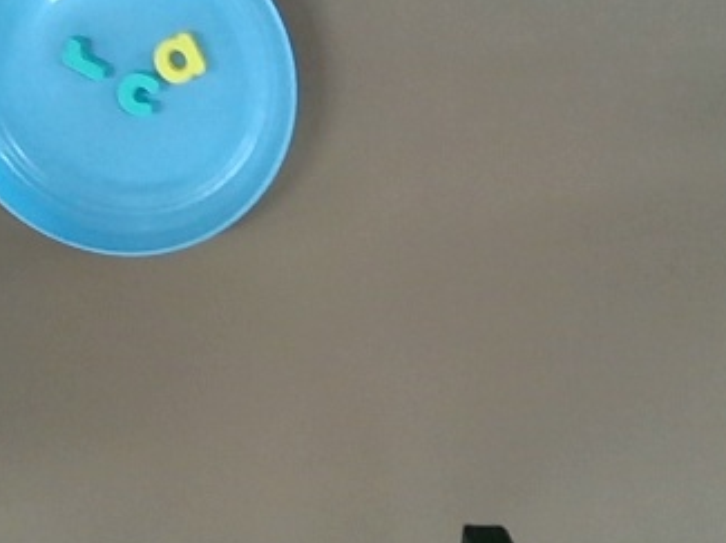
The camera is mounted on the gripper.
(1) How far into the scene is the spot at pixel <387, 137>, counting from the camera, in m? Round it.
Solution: Approx. 0.50 m.
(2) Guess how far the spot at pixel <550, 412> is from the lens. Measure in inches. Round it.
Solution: Approx. 23 in.
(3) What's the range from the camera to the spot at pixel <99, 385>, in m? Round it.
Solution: Approx. 0.56 m.
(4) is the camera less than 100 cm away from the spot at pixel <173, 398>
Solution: Yes.
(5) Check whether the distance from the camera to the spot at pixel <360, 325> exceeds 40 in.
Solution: No.
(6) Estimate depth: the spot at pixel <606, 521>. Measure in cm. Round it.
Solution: Approx. 62 cm.
